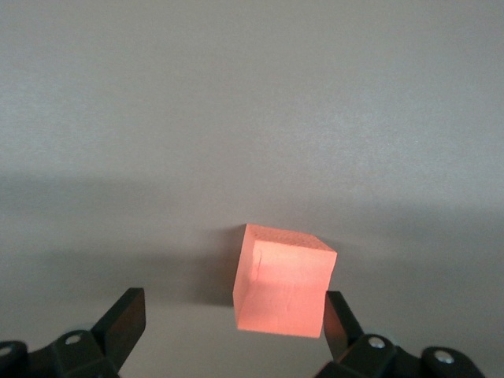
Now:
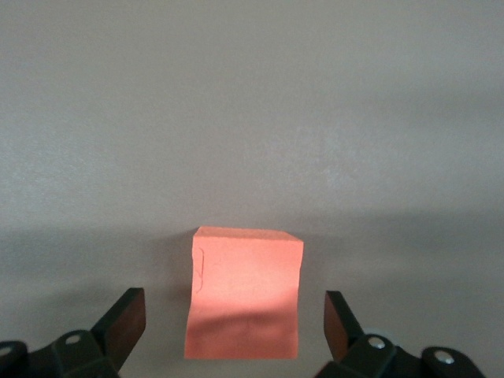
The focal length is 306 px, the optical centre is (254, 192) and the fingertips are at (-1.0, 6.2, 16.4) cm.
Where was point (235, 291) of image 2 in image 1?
[281, 284]
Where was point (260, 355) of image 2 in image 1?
[293, 333]
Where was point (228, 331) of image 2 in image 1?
[273, 314]
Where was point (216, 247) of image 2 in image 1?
[271, 250]
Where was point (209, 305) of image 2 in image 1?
[261, 293]
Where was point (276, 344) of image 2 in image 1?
[306, 327]
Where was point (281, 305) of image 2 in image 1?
[314, 299]
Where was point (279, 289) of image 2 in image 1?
[314, 286]
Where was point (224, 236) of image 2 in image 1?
[277, 241]
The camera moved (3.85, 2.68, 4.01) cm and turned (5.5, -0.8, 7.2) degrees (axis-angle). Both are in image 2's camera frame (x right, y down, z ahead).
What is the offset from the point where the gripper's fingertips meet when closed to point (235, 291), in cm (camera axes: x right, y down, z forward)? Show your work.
In image 1: (281, 284)
Lens distortion: small
Corrected for the turn = (281, 284) rotated by (-5.5, 0.8, -7.2) degrees = (300, 313)
Disparity in x = 300 - 235 = 65 px
Pixels from centre = 300 - 254 = 46 px
Depth = (focal length * move right - pixels from centre * move ahead) / disparity = (306 * 3.85 - 46 * 4.01) / 65 = (1178.1 - 184.46) / 65 = 993.64 / 65 = 15.3 cm
Right of the camera = (x - centre x) * depth / focal length = (235 - 254) * 15.3 / 306 = -0.9 cm
Down from the camera = (y - centre y) * depth / focal length = (291 - 192) * 15.3 / 306 = 5.0 cm
Offset = (right, down, depth) - fingertips = (-0.9, 5.0, 15.3) - (-1.0, 6.2, 16.4) = (0.1, -1.2, -1.1) cm
Between the fingers? maybe
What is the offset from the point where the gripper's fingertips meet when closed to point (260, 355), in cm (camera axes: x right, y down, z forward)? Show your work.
In image 1: (293, 333)
Lens distortion: small
Corrected for the turn = (293, 333) rotated by (-5.5, 0.8, -7.2) degrees = (320, 364)
Disparity in x = 320 - 260 = 60 px
Pixels from centre = 320 - 254 = 66 px
Depth = (focal length * move right - pixels from centre * move ahead) / disparity = (306 * 3.85 - 66 * 4.01) / 60 = (1178.1 - 264.66) / 60 = 913.44 / 60 = 15.2 cm
Right of the camera = (x - centre x) * depth / focal length = (260 - 254) * 15.2 / 306 = 0.3 cm
Down from the camera = (y - centre y) * depth / focal length = (355 - 192) * 15.2 / 306 = 8.1 cm
Offset = (right, down, depth) - fingertips = (0.3, 8.1, 15.2) - (-1.0, 6.2, 16.4) = (1.3, 1.9, -1.2) cm
Between the fingers? no
